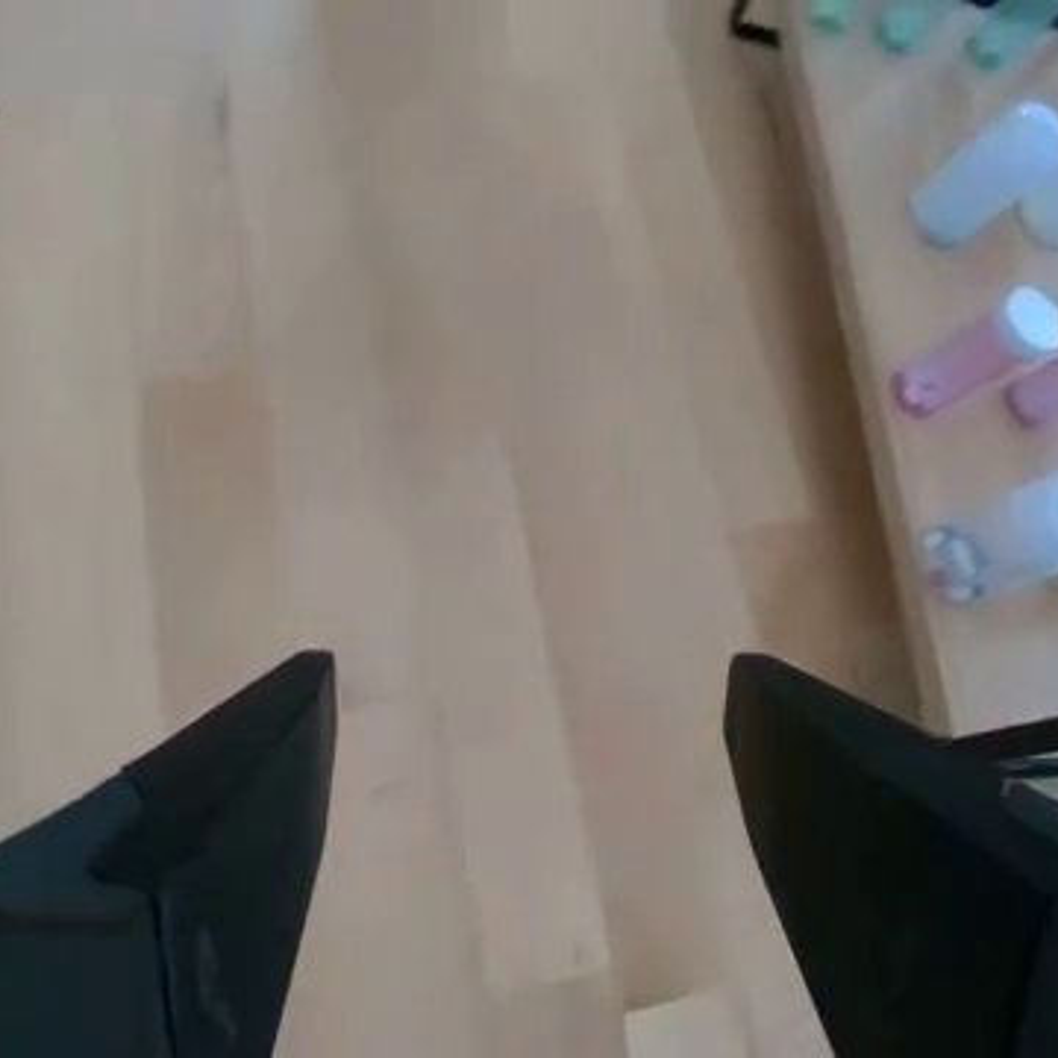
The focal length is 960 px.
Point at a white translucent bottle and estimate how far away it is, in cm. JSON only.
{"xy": [1050, 527], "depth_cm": 32.7}
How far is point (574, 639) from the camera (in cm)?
37.1
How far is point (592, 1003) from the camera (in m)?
0.328
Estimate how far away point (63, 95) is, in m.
0.378
